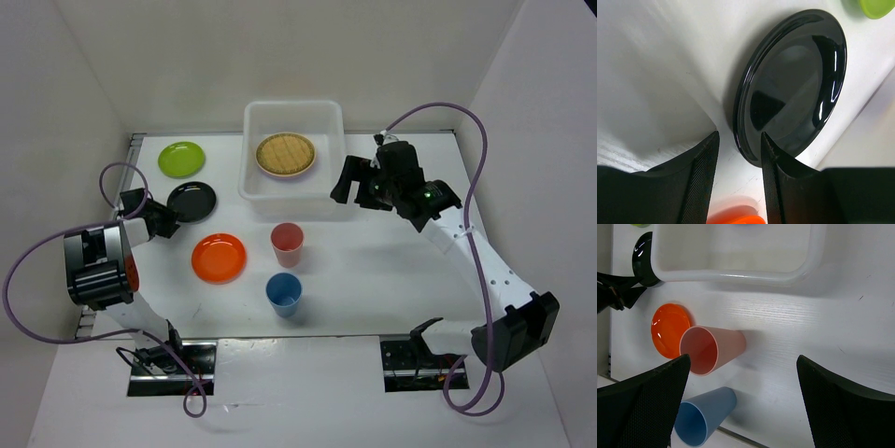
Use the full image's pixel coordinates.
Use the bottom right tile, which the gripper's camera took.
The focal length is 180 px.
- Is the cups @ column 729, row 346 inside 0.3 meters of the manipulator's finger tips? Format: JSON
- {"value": true}
